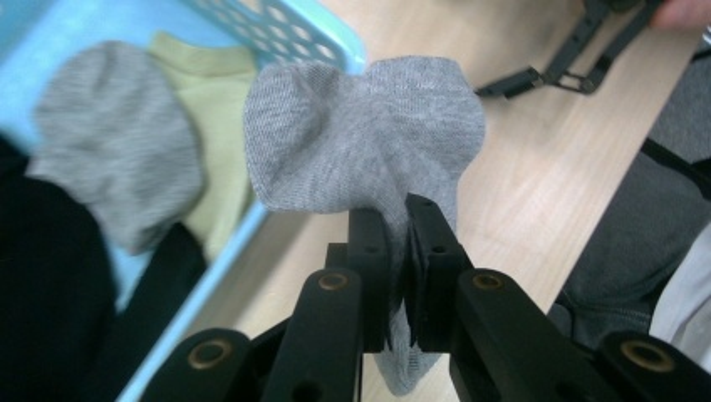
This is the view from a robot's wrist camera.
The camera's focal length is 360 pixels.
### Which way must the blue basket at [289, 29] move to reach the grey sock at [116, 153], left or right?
left

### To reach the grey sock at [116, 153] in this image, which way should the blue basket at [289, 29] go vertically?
down

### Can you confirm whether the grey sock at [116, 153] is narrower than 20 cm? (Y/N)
Y

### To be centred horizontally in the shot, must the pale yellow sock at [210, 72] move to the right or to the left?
right

